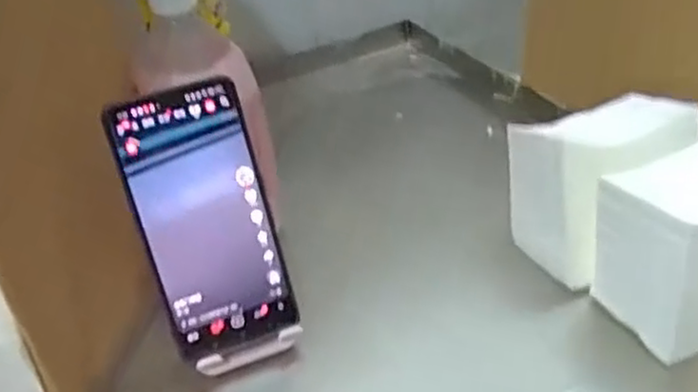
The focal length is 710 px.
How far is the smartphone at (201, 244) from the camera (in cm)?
42.2
